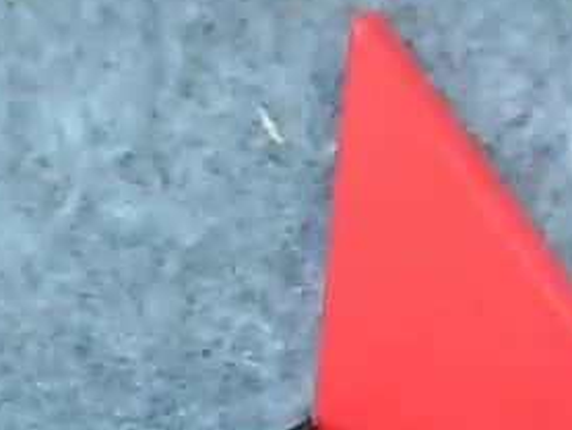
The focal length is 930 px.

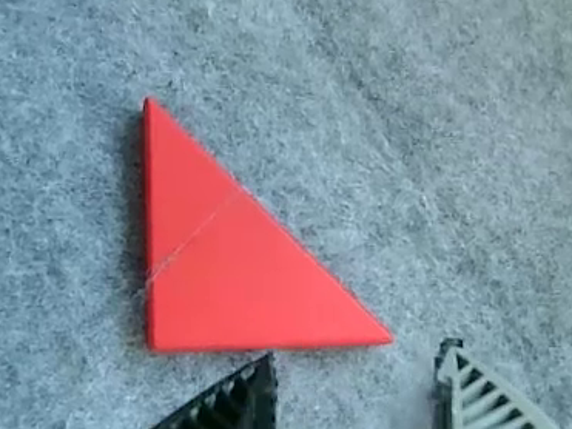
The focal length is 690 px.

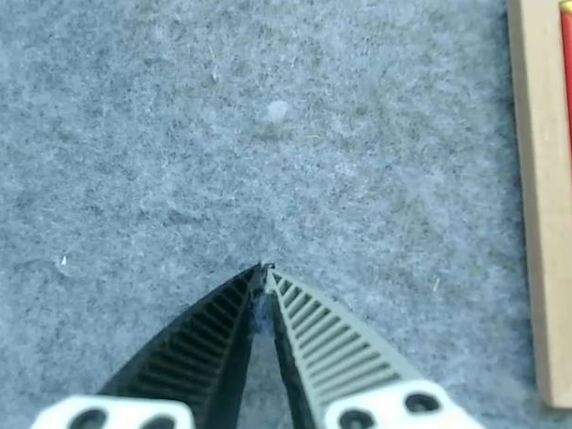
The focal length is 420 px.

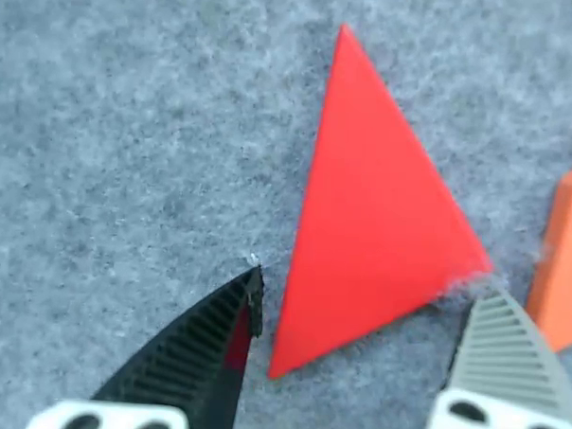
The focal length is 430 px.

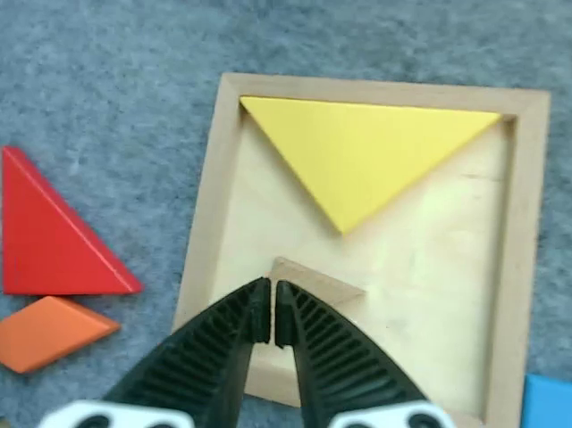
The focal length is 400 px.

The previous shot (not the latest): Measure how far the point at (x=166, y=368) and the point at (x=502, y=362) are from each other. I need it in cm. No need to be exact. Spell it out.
seven centimetres
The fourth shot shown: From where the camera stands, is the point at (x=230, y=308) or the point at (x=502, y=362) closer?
the point at (x=502, y=362)
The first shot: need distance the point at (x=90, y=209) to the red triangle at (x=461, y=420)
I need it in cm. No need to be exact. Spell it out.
six centimetres
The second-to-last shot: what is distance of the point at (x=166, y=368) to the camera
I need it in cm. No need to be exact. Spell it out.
nine centimetres
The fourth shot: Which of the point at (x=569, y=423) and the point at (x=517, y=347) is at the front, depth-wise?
the point at (x=569, y=423)
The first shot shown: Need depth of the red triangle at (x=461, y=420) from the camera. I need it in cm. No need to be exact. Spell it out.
twelve centimetres
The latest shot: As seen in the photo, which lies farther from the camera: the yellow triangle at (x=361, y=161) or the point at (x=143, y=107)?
the point at (x=143, y=107)
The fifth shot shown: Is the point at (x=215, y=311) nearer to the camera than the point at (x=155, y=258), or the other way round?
the point at (x=215, y=311)
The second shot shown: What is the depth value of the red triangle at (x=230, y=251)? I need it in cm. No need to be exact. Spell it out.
nineteen centimetres
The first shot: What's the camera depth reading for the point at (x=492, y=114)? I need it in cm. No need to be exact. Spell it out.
twelve centimetres
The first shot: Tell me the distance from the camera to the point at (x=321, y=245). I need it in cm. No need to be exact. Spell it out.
thirteen centimetres
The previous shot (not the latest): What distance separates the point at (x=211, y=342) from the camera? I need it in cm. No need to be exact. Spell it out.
ten centimetres
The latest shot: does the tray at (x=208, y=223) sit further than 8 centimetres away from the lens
yes
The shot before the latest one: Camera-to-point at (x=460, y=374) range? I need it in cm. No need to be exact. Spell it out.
eight centimetres
